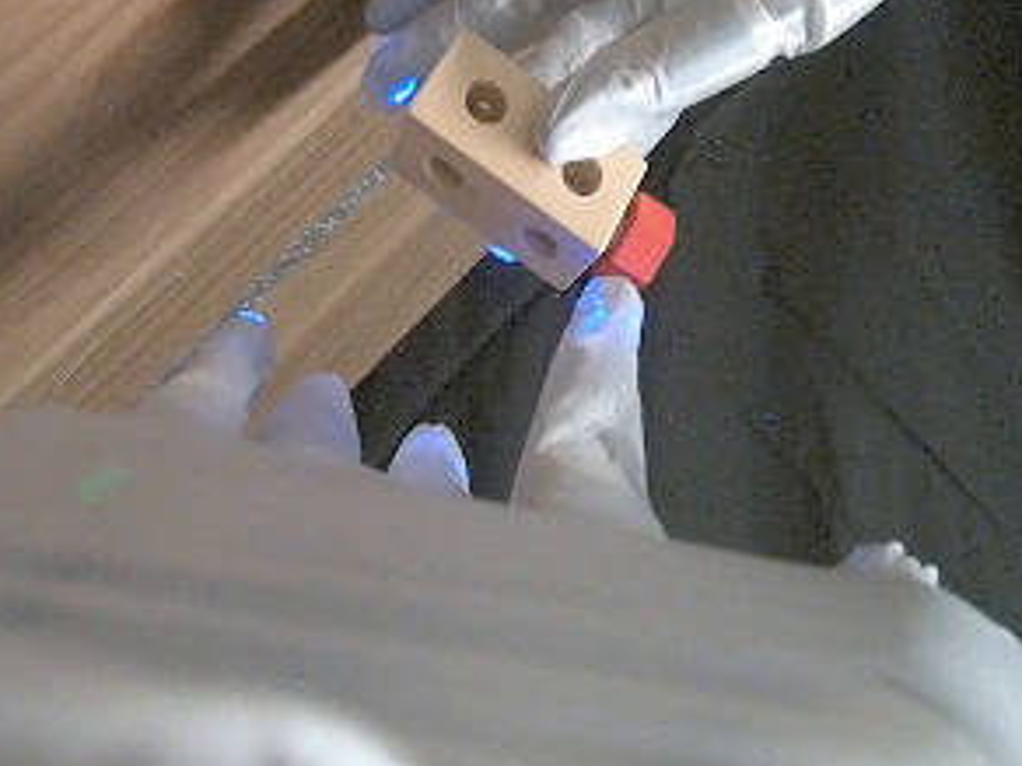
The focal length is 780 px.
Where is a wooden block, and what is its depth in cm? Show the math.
Location: (547, 208)
Edge pixels: (421, 93), (615, 231)
Apparent size = √((615 - 421)² + (231 - 93)²) = 238 px
Physical size ≈ 6.7 cm
Depth = focal length × physical size / apparent size = 780 × 6.7 / 238 = 22.0 cm
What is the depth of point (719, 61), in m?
0.22
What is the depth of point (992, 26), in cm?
74.3
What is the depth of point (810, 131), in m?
0.71
